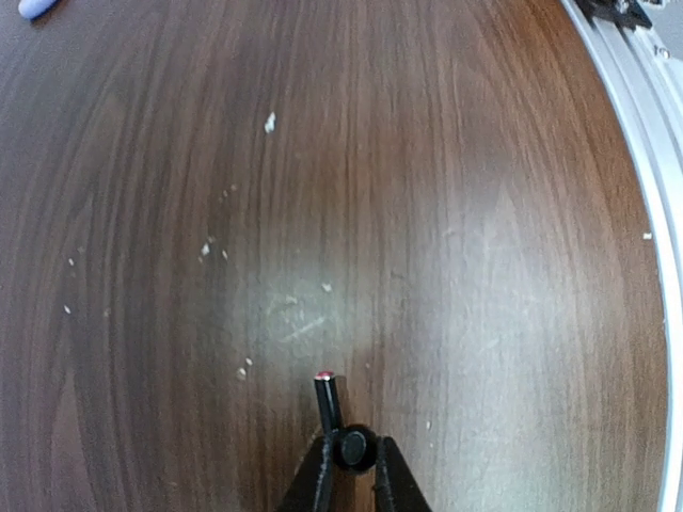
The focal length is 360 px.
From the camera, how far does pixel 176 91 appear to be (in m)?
0.152

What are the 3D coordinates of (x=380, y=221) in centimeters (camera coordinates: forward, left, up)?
(13.4, -1.1, 1.7)

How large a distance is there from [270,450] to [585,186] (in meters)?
0.172

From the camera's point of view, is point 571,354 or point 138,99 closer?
point 571,354

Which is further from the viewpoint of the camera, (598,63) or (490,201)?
(598,63)

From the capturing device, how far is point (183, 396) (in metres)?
0.119

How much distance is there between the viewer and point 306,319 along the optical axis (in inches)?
4.94

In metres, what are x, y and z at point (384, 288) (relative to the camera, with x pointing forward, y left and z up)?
(0.128, -0.012, -0.008)

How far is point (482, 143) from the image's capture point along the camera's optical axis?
142mm

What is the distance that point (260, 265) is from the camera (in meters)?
0.130

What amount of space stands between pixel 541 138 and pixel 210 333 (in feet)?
0.540

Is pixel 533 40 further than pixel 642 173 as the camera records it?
Yes

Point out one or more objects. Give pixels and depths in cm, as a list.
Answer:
- worktop [448, 213]: 13.4 cm

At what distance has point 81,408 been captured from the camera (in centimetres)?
11.6

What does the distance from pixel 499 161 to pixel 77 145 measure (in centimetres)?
21.2

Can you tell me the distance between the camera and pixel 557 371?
0.119 meters

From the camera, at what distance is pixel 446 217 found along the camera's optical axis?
0.134 metres

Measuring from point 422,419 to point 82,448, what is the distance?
0.143 m
